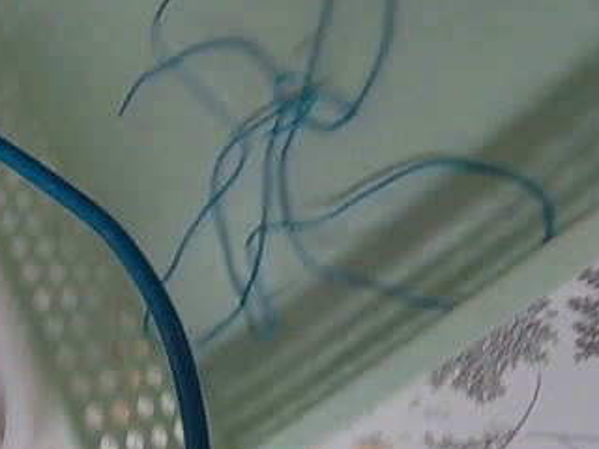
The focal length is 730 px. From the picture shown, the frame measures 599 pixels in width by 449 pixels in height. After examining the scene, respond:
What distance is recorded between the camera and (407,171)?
0.307 metres

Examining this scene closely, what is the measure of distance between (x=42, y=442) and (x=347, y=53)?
0.675 feet

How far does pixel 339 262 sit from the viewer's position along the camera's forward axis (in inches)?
12.57

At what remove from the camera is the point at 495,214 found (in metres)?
0.291

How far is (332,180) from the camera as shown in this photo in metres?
0.324

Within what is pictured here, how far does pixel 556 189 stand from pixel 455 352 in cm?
9.6

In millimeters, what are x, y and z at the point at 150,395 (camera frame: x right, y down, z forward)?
(-67, 77, 322)

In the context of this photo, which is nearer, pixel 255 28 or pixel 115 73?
pixel 255 28

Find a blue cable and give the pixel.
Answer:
(128, 255)

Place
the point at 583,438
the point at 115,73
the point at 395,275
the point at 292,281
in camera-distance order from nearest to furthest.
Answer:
the point at 583,438 < the point at 395,275 < the point at 292,281 < the point at 115,73

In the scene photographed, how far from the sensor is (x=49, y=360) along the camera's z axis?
0.951 ft

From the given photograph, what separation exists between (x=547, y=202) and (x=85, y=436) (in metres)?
0.196

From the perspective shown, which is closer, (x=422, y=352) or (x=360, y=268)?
(x=422, y=352)

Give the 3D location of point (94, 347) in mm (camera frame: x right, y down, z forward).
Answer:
(-91, 55, 316)

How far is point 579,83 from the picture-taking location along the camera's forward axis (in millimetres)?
281

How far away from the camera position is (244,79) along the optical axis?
35.1 centimetres

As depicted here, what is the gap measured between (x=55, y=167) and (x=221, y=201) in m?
0.100

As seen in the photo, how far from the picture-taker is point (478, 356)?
29.1cm
